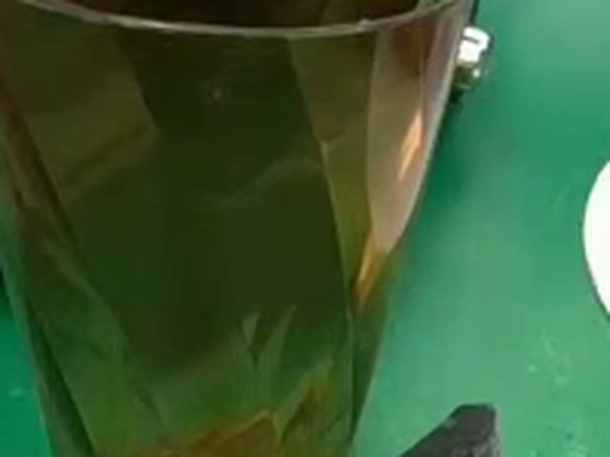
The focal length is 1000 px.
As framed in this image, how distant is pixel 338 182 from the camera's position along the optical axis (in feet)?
0.515

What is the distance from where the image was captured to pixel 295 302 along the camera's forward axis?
172 millimetres

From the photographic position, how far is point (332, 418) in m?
0.198

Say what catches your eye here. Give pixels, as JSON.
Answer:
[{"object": "amber glass", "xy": [185, 203]}]

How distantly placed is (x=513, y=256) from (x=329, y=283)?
208 mm

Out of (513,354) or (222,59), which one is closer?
(222,59)

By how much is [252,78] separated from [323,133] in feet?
0.047

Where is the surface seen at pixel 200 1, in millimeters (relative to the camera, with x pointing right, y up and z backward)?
(-19, 45, -212)

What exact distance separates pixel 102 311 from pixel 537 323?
0.195m

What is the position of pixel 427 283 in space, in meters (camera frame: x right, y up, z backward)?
(0.044, -0.019, -0.350)

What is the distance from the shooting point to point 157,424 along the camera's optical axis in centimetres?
19.0

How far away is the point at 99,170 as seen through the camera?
0.156 metres

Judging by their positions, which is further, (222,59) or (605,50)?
(605,50)

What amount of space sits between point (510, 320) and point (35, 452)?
0.499ft

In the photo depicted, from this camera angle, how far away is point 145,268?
0.167m

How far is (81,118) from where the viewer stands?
151 mm

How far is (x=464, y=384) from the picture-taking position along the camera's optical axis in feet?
1.011
